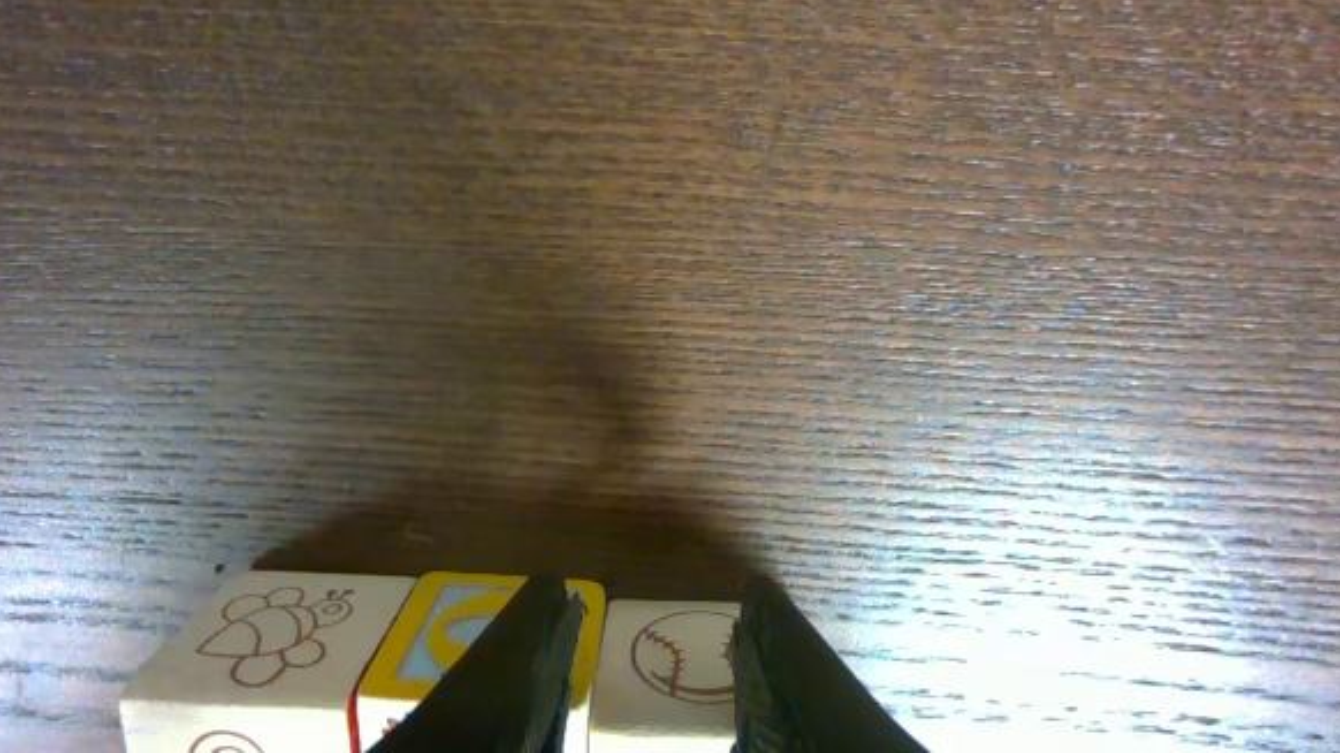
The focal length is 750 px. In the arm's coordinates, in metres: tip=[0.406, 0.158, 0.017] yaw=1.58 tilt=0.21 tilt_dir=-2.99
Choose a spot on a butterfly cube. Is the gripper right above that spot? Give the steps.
Butterfly cube: pixel (242, 691)
Where the gripper would land: (651, 519)
Error right in the picture ≈ -0.053 m
Error up in the picture ≈ -0.012 m
Picture right, in the arm's axes = (cos(yaw), sin(yaw)) = (cos(1.58), sin(1.58)) = (-0.009, 1.000)
Picture up, in the arm's axes = (-sin(yaw), cos(yaw)) = (-1.000, -0.009)
Move = error right × picture right + error up × picture up = -0.053 × (-0.009, 1.000) + (-0.012) × (-1.000, -0.009) = (0.012, -0.053) m
Target = tip + move = (0.406, 0.158) + (0.012, -0.053) = (0.418, 0.105) m
Length of the move = √(0.012² + (-0.053)²) = 0.054 m
Lined up (within 0.02 m)? 0.054 ≥ 0.02, so no
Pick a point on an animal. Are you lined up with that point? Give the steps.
Animal: pixel (268, 634)
Where the gripper would land: (651, 519)
Error right in the picture ≈ -0.055 m
Error up in the picture ≈ -0.011 m
Picture right, in the arm's axes = (cos(yaw), sin(yaw)) = (cos(1.58), sin(1.58)) = (-0.009, 1.000)
Picture up, in the arm's axes = (-sin(yaw), cos(yaw)) = (-1.000, -0.009)
Move = error right × picture right + error up × picture up = -0.055 × (-0.009, 1.000) + (-0.011) × (-1.000, -0.009) = (0.011, -0.055) m
Target = tip + move = (0.406, 0.158) + (0.011, -0.055) = (0.417, 0.103) m
Length of the move = √(0.011² + (-0.055)²) = 0.056 m
Lined up (within 0.02 m)? 0.056 ≥ 0.02, so no
